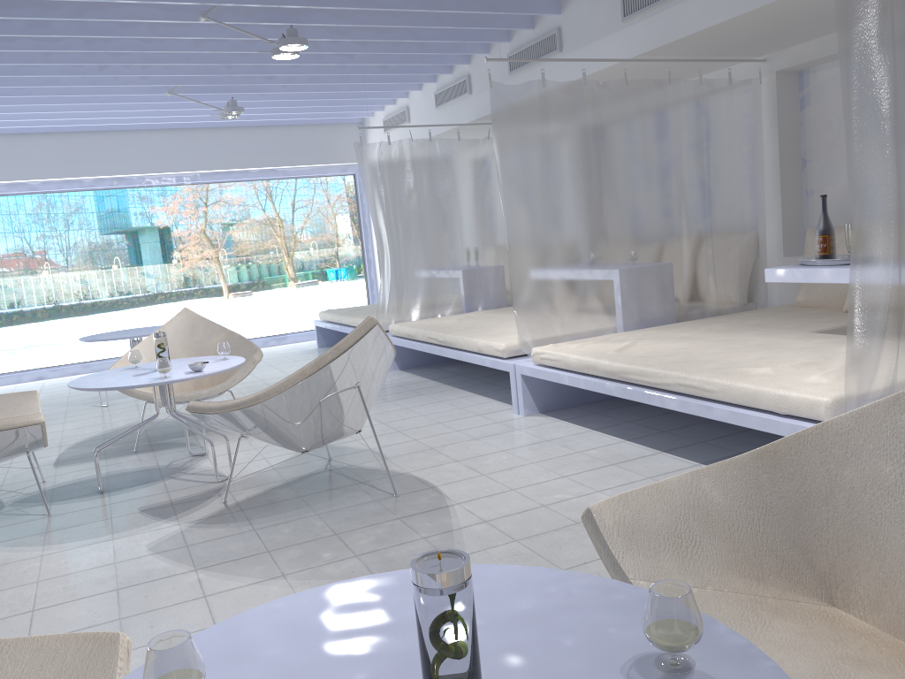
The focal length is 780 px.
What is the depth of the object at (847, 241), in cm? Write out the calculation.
Edge pixels: (849, 223), (849, 254)
Real size ≈ 14.3 cm
Apparent size = 254 - 223 = 31 px
Depth = focal length * real size / apparent size = 780 * 14.3 / 31 = 359.8 cm
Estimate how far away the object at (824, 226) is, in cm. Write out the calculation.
Edge pixels: (825, 194), (825, 259)
Real size ≈ 30.3 cm
Apparent size = 259 - 194 = 65 px
Depth = focal length * real size / apparent size = 780 * 30.3 / 65 = 363.6 cm
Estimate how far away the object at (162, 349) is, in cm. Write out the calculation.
Edge pixels: (159, 330), (164, 366)
Real size ≈ 17.6 cm
Apparent size = sqrt((164 - 159)^2 + (366 - 330)^2) = 36 px
Depth = focal length * real size / apparent size = 780 * 17.6 / 36 = 381.3 cm
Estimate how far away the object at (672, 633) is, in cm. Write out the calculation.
Edge pixels: (672, 579), (672, 673)
Real size ≈ 10.8 cm
Apparent size = 673 - 579 = 94 px
Depth = focal length * real size / apparent size = 780 * 10.8 / 94 = 89.6 cm
